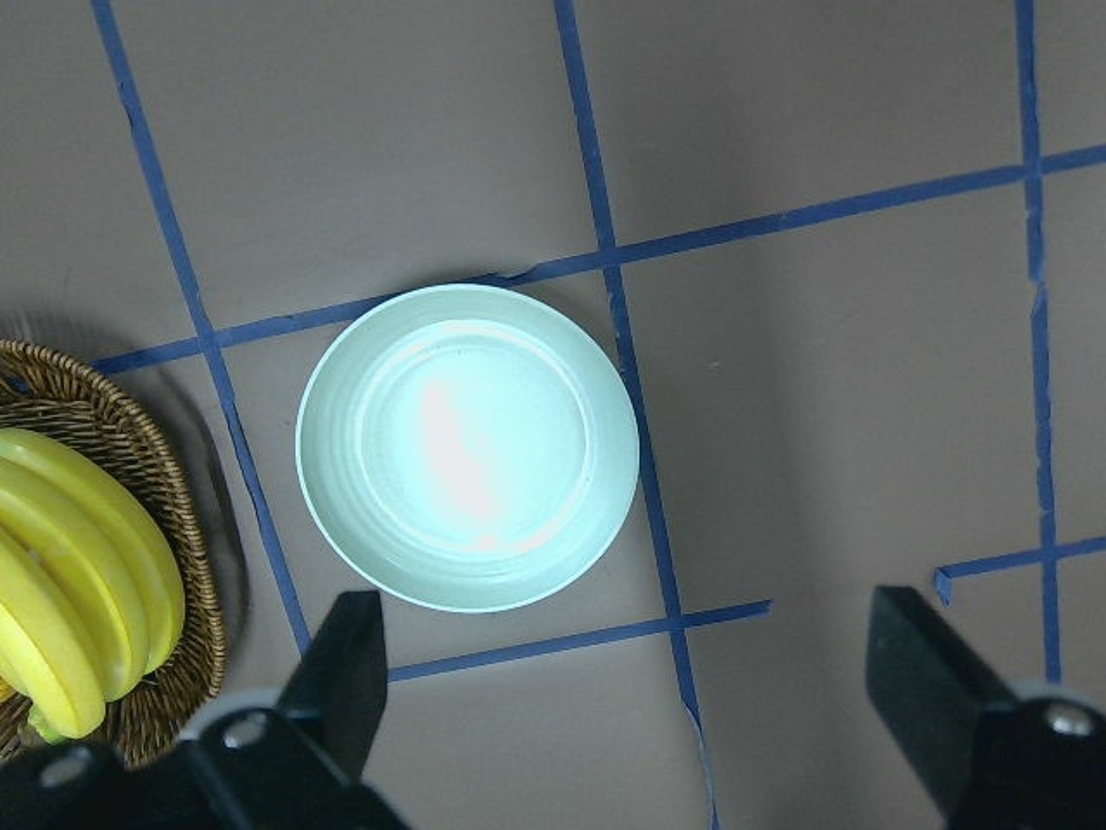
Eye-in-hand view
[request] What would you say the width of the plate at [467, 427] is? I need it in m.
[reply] 0.197
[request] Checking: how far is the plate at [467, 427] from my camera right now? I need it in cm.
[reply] 47.9
